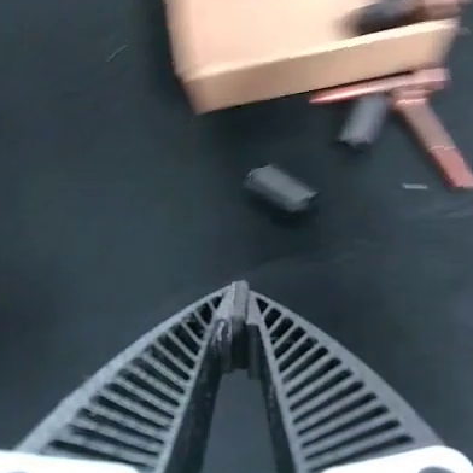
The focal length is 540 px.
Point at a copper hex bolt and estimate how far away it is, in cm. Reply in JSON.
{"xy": [412, 105], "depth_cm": 35.1}
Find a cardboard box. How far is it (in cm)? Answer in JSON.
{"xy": [256, 12], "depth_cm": 38.3}
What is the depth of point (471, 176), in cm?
33.3
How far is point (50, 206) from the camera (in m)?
0.34
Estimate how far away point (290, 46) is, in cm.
37.1
